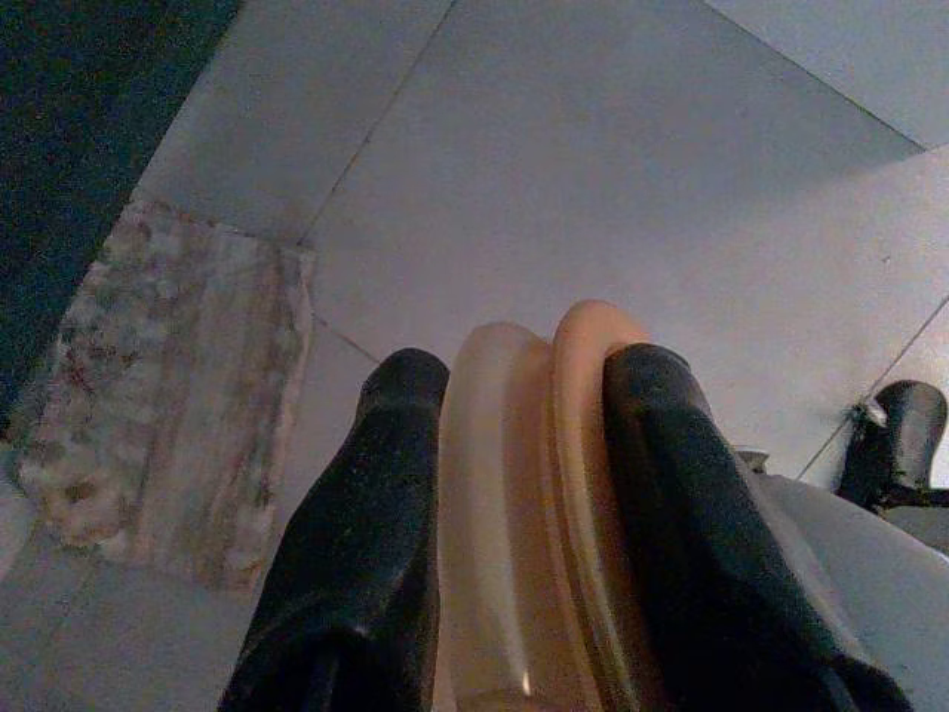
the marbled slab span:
0.412 m
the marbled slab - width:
0.290 m
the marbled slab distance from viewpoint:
0.692 m
